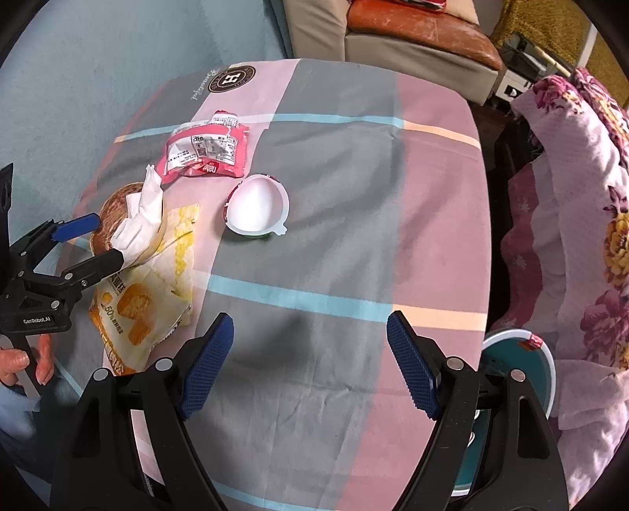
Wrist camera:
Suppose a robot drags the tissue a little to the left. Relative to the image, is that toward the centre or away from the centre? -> away from the centre
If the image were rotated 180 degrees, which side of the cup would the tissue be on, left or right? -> right
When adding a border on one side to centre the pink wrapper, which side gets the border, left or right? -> left
